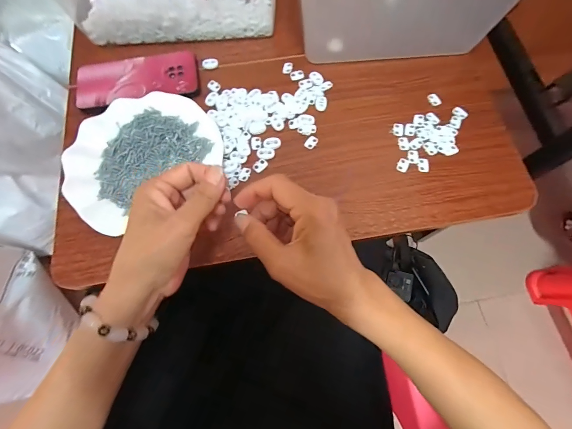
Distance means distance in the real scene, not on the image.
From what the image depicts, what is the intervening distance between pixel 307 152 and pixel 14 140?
1.863 ft

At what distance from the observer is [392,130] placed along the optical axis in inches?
15.50

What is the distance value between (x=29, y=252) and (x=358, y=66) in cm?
77.9

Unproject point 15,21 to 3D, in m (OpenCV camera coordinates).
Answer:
(-0.672, -0.479, 0.736)

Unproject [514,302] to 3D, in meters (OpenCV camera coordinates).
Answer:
(0.622, 0.238, 0.803)

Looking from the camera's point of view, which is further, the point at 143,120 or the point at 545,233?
the point at 545,233

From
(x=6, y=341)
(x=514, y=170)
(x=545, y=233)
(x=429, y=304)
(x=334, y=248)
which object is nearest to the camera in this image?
(x=334, y=248)

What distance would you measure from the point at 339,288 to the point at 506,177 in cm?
29.4

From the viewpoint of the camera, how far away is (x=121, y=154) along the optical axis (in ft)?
1.208

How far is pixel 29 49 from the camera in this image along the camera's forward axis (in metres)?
0.722

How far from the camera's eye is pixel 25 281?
636 mm

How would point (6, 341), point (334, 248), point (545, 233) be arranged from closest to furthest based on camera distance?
point (334, 248) → point (6, 341) → point (545, 233)

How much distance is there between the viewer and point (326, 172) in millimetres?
373

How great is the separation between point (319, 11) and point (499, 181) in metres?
0.320

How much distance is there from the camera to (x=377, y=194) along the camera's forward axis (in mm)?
367

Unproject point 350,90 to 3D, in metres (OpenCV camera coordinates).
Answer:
(0.091, -0.173, 0.412)

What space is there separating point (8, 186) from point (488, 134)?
33.78 inches

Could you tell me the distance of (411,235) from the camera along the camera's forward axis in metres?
0.850

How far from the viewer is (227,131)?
386mm

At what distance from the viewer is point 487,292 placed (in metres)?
0.828

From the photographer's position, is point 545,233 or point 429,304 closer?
point 429,304

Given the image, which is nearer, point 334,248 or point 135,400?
point 334,248

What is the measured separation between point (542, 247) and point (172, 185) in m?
1.017
